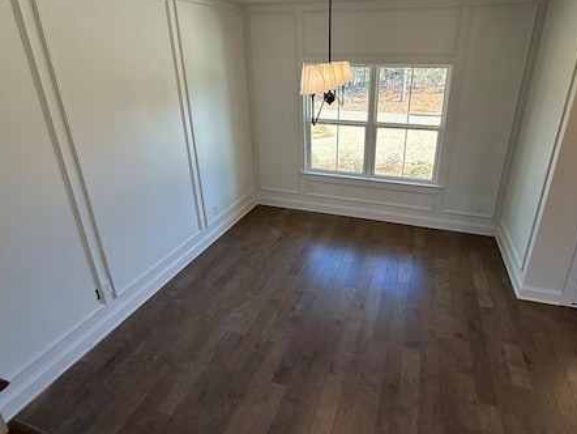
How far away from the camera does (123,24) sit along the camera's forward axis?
2509mm

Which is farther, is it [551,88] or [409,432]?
[551,88]

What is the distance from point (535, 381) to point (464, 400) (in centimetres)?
55

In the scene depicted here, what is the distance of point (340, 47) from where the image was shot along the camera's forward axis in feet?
11.8

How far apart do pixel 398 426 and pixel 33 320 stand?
2.32m

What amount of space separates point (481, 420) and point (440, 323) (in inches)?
30.8

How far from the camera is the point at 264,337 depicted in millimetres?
2767

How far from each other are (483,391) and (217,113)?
11.2 ft

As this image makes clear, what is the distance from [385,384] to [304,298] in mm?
1013

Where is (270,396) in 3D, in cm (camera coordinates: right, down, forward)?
(-9, 113, 234)

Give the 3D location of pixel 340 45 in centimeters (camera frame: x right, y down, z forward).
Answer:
(58, -192, 360)

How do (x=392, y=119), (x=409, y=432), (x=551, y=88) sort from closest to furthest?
(x=409, y=432)
(x=551, y=88)
(x=392, y=119)

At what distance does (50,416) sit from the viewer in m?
2.36

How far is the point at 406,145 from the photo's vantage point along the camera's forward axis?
3885mm

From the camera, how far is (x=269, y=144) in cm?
450

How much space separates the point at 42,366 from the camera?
2.50 meters

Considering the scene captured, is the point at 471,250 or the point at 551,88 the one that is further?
the point at 471,250

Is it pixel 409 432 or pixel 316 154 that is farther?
pixel 316 154

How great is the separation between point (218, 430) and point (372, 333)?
1.24m

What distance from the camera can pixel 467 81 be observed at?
10.7 ft

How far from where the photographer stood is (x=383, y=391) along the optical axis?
7.54ft

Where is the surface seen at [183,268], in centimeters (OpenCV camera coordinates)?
(-102, 49, 361)

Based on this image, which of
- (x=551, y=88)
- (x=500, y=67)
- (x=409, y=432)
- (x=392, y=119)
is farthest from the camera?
(x=392, y=119)
